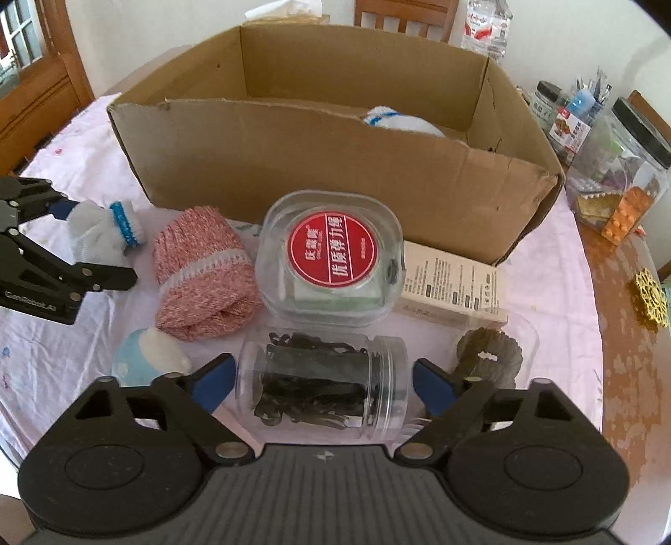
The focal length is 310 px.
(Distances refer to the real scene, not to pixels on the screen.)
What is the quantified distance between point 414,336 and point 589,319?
0.569 feet

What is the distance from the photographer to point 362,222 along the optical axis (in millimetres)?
160

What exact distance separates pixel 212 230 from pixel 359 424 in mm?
143

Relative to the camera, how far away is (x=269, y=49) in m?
0.279

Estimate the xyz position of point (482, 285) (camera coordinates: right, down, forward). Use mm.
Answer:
(101, -1, 182)

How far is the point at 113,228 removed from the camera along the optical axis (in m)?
0.196

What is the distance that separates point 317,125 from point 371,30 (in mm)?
220

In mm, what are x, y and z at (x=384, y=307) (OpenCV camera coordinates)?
(27, 9, 142)

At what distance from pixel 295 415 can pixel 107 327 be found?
0.162 metres

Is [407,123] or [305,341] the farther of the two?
[407,123]

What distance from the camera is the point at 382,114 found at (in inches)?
9.89

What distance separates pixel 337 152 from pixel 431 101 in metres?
0.231

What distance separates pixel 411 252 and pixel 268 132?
112mm

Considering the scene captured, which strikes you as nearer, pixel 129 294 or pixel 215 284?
pixel 215 284

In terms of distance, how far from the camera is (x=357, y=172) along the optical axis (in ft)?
0.521

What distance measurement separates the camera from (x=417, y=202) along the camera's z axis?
16.7cm

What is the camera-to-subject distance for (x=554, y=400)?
0.223 feet

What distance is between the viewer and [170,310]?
163mm

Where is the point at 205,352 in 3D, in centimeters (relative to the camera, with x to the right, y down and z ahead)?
(-7.4, 4.0, 18.1)

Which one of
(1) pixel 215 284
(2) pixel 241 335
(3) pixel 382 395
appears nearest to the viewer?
(3) pixel 382 395

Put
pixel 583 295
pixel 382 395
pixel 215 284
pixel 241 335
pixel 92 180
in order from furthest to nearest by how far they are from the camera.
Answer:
pixel 92 180 → pixel 583 295 → pixel 241 335 → pixel 215 284 → pixel 382 395

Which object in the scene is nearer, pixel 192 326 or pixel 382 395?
pixel 382 395

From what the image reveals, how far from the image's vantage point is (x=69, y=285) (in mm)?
139
